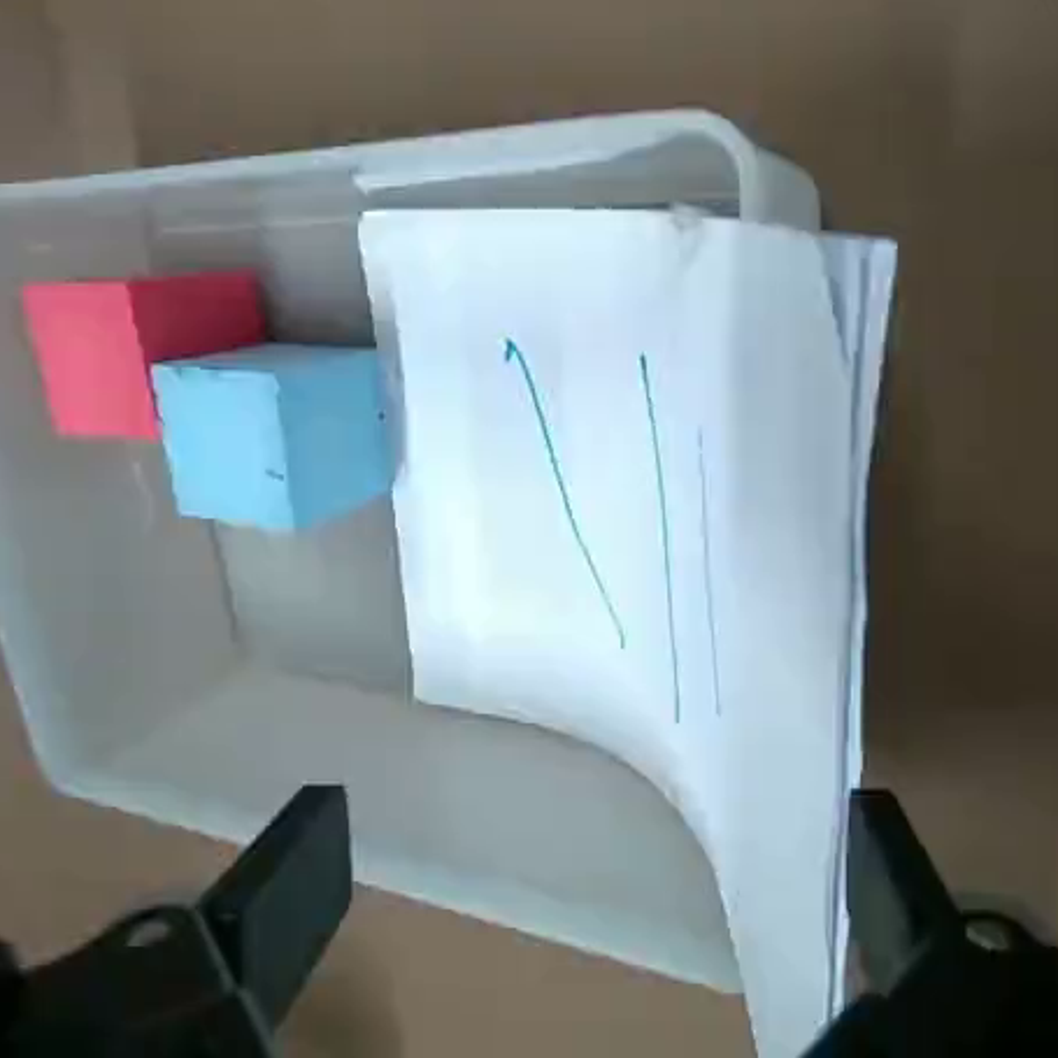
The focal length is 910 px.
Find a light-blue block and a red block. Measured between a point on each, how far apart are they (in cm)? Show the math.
Light-blue block: at (277, 442), depth ≈ 32.4 cm
Red block: at (101, 331), depth ≈ 33.8 cm
Offset in the image plane ≈ 8.5 cm
Depth offset = 33.8 - 32.4 = 1.4 cm
Distance = sqrt(offset in the image plane^2 + depth offset^2) = sqrt(8.5^2 + 1.4^2) = 8.6 cm
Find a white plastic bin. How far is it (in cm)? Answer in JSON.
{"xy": [205, 668], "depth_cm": 44.5}
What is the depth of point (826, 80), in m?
0.270
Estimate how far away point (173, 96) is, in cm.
36.8
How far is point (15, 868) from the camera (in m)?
0.633
